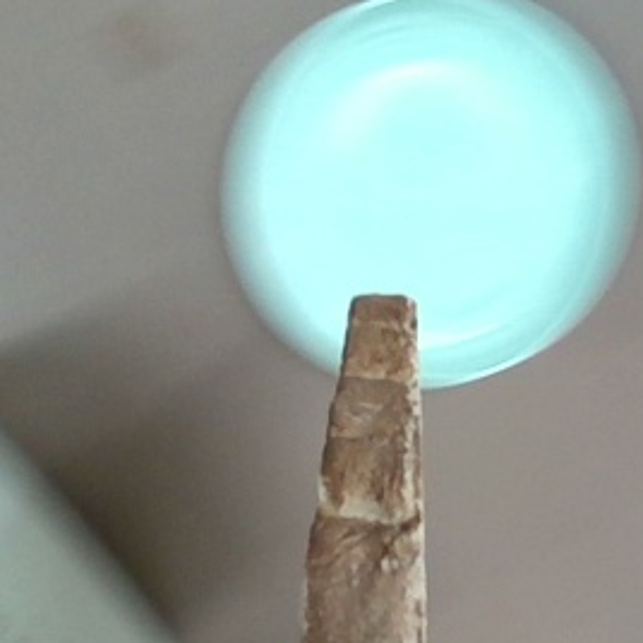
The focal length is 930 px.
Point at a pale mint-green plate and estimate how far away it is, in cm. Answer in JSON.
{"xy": [430, 149], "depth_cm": 48.6}
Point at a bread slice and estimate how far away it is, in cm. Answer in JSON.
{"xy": [365, 577], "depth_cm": 13.8}
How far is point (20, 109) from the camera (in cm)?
45.0
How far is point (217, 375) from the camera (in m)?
0.507
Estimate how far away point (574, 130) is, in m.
0.491
